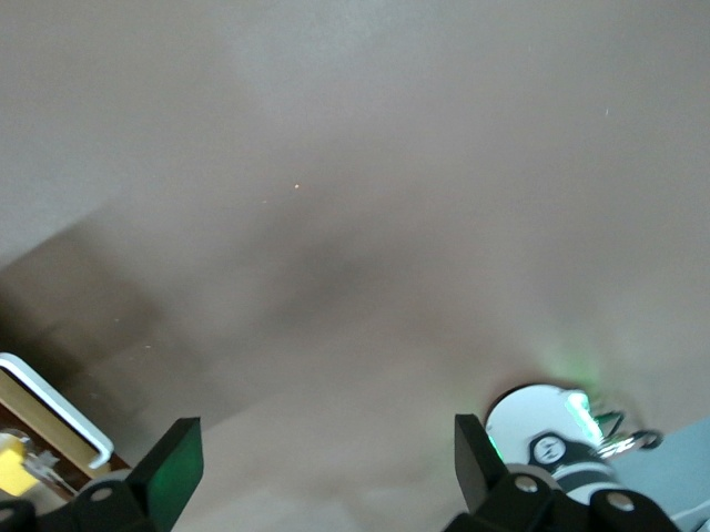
**Is the spot at x=165, y=398 more distant from the camera than 100 cm?**
nope

**How far back from the lens is the spot at x=284, y=114?**
It's 49.7 cm away.

**How much farther away does the spot at x=306, y=419 sit than the spot at x=373, y=42?**
About 20.4 cm further away.

